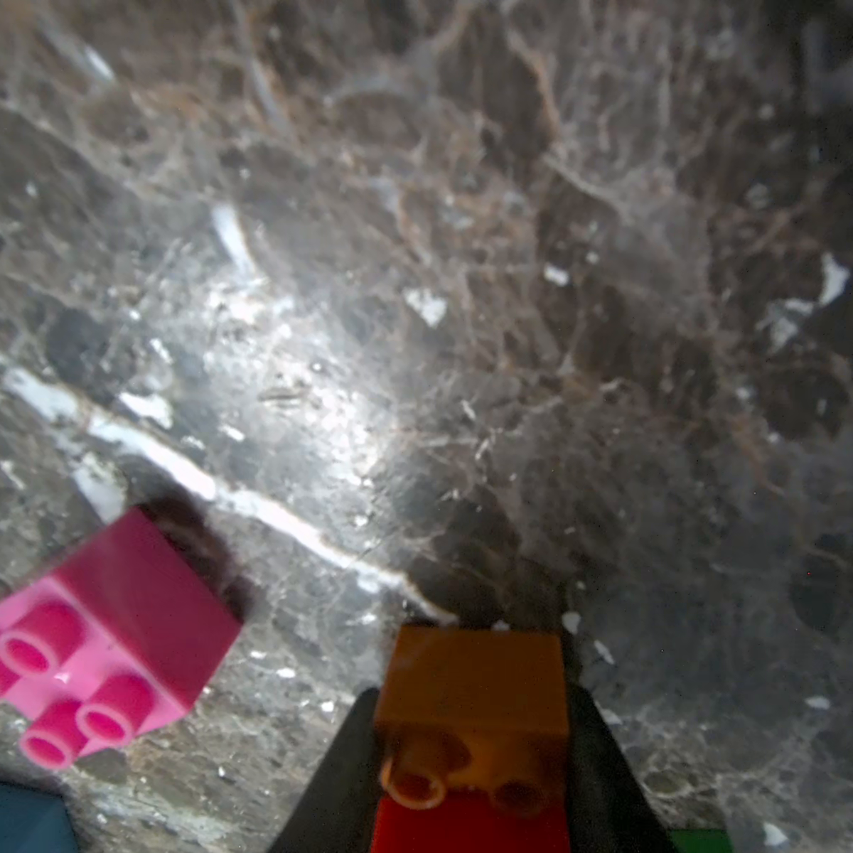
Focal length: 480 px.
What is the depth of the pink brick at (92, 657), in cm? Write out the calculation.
True size ≈ 2.9 cm
Endpoints: (39, 578), (143, 732)
Size in pixels = √((143 - 39)² + (732 - 578)²) = 186 px
Depth = focal length × true size / size in pixels = 480 × 2.9 / 186 = 7.5 cm
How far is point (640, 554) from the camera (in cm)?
8.3
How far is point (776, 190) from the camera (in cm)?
5.9
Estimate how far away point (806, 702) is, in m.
0.093
